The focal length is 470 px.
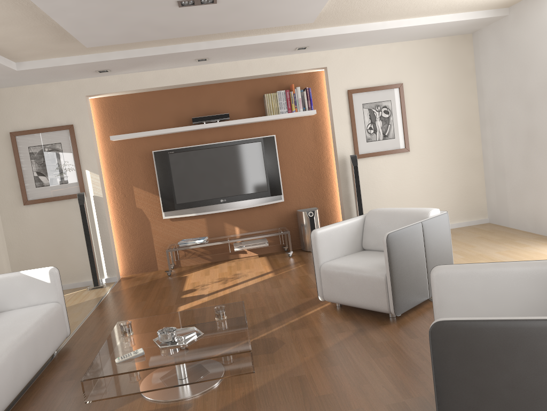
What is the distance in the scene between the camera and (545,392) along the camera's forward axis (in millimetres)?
1607

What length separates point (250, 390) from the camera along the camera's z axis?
107 inches

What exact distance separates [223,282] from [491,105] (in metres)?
4.00

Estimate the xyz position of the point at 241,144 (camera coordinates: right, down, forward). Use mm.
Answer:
(-412, -793, 6142)

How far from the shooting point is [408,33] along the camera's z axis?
5671 mm

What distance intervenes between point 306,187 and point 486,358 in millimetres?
4802

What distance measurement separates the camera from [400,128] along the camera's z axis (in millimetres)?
6187

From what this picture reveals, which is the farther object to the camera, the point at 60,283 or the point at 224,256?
the point at 224,256

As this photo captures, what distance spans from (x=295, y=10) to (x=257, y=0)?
51 centimetres

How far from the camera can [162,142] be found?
20.1 ft

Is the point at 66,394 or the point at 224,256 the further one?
the point at 224,256

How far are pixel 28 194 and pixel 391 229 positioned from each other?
14.3 ft

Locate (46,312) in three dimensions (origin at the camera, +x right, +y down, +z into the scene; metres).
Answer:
(-1.71, 0.80, 3.57)

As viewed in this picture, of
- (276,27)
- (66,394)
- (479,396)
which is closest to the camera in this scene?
(479,396)

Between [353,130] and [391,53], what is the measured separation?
110cm

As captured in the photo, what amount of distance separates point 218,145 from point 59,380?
3.56 m

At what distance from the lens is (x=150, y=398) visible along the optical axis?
2769mm

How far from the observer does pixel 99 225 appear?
5.89m

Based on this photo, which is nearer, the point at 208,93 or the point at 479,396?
the point at 479,396

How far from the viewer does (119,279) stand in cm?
604

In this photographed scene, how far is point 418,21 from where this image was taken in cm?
528

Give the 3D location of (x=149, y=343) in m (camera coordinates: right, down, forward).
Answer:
(-0.74, 0.83, 2.84)

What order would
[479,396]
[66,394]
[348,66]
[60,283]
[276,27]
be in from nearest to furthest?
1. [479,396]
2. [66,394]
3. [60,283]
4. [276,27]
5. [348,66]
